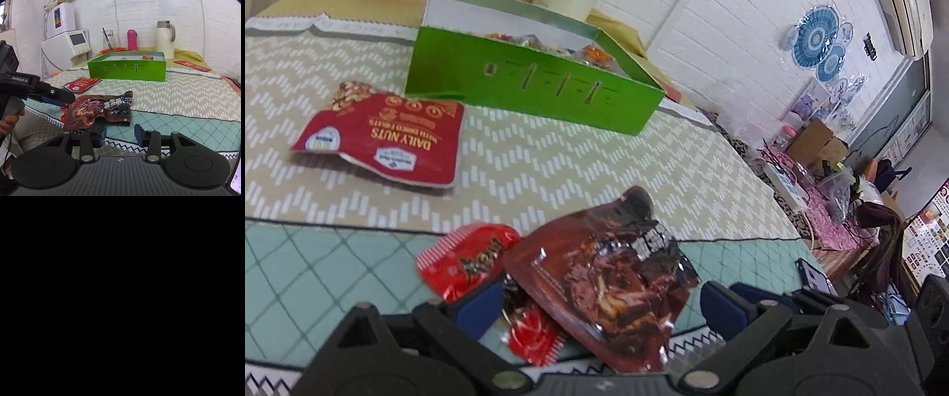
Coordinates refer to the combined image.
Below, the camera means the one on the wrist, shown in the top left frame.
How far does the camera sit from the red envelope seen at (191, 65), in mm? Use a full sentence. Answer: Measured from the camera, the red envelope seen at (191, 65) is 509 millimeters away.
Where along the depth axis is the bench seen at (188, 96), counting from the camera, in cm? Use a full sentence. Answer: The camera sees the bench seen at (188, 96) at a depth of 25.9 centimeters.
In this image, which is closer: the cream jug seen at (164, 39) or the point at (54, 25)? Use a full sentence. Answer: Between the cream jug seen at (164, 39) and the point at (54, 25), the one more in the foreground is the cream jug seen at (164, 39).
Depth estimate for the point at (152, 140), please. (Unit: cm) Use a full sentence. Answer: Relative to the camera, the point at (152, 140) sits at a depth of 7.7 centimeters.
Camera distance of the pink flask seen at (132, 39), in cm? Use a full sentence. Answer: In camera coordinates, the pink flask seen at (132, 39) has a depth of 71.0 centimeters.
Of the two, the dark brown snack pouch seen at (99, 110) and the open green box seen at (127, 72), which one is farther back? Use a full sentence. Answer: Between the open green box seen at (127, 72) and the dark brown snack pouch seen at (99, 110), the one that lies farther from the camera is the open green box.
